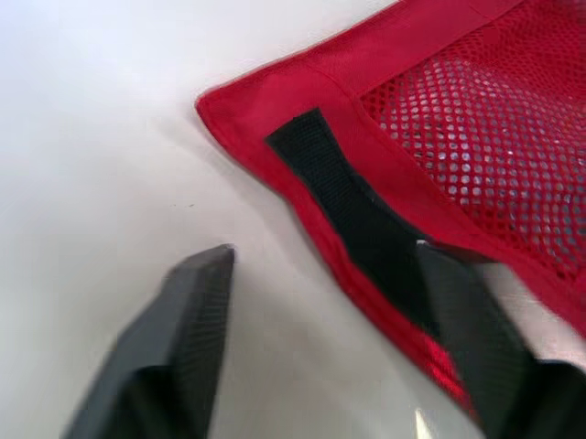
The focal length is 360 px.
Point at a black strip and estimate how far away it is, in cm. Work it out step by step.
Location: (379, 240)
Opposite edges: (344, 243), (387, 207)
Size in the image = √((387 - 344)² + (243 - 207)²) = 56 px
Real size ≈ 1.9 cm
Distance = focal length × real size / size in the image = 360 × 1.9 / 56 = 12.2 cm
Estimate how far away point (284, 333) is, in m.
0.10
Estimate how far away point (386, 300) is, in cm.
10.9
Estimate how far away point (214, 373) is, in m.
0.08
